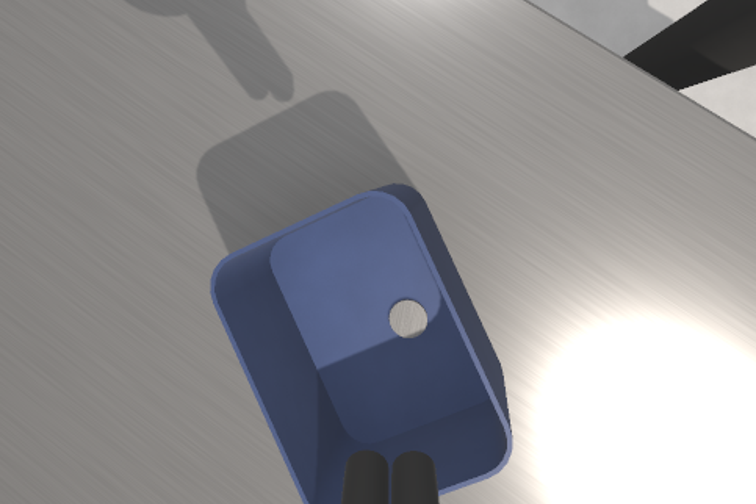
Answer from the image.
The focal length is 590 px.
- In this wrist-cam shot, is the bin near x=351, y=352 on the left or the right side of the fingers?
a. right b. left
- b.
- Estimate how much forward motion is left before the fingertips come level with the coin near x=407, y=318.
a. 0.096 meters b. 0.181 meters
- b.
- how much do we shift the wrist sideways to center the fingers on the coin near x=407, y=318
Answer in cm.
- 1.0 centimeters right.
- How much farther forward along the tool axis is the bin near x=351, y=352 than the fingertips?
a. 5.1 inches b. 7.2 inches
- b.
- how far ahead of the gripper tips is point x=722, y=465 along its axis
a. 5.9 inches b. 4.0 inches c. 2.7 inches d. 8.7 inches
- a.
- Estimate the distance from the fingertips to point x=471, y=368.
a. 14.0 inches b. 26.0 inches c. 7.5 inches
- c.
